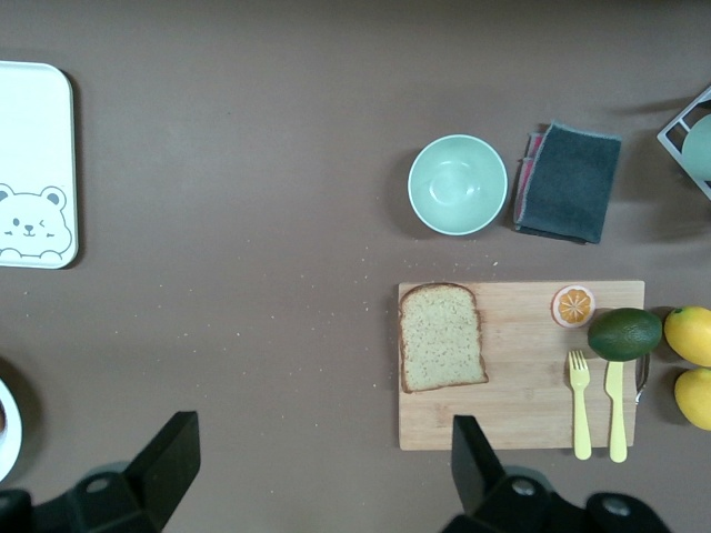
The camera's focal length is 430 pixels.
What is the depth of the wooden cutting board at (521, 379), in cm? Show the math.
True size: about 23.6 cm
Edge pixels: (520, 282), (522, 448)
Size in pixels = sqrt((522 - 520)^2 + (448 - 282)^2) = 166 px
Distance from the camera = focal length * true size / size in pixels = 430 * 23.6 / 166 = 61.1 cm
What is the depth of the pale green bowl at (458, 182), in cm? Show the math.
True size: about 11.8 cm
Edge pixels: (421, 220), (492, 150)
Size in pixels = sqrt((492 - 421)^2 + (220 - 150)^2) = 100 px
Distance from the camera = focal length * true size / size in pixels = 430 * 11.8 / 100 = 50.7 cm
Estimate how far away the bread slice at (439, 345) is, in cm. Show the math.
True size: about 14.0 cm
Edge pixels: (431, 283), (445, 385)
Size in pixels = sqrt((445 - 431)^2 + (385 - 283)^2) = 103 px
Distance from the camera = focal length * true size / size in pixels = 430 * 14.0 / 103 = 58.4 cm
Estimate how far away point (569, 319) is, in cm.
57.0
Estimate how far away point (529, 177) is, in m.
0.55
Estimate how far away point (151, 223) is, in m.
0.58
